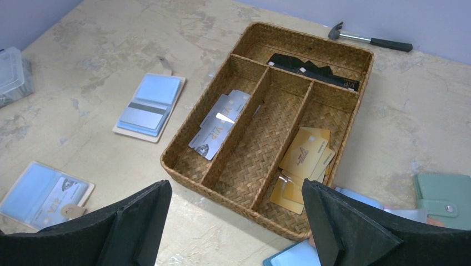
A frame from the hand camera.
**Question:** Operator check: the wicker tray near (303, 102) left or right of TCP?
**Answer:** right

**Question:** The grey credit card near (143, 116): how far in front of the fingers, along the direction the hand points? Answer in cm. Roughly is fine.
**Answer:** 31 centimeters

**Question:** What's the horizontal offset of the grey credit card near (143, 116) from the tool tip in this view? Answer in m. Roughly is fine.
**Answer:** 0.19 meters left

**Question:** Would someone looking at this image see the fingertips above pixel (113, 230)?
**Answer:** yes

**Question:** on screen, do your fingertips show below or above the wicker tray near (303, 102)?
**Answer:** below

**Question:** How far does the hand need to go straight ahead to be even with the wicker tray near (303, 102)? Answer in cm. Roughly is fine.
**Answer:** 25 centimeters

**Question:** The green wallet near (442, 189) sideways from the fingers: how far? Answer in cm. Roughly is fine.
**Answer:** 30 centimeters right

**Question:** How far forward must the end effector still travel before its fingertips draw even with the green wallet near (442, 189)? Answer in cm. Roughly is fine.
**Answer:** 12 centimeters

